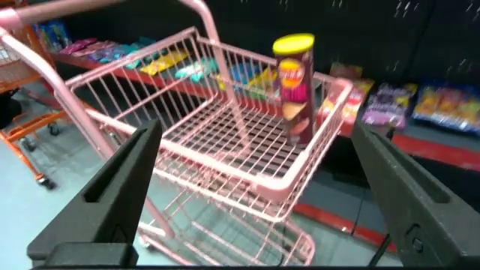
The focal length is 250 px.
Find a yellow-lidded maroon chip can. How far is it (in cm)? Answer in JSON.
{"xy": [294, 45], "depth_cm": 40.2}
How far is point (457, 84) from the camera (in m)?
0.749
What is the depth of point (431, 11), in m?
0.702
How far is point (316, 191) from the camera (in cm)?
100.7
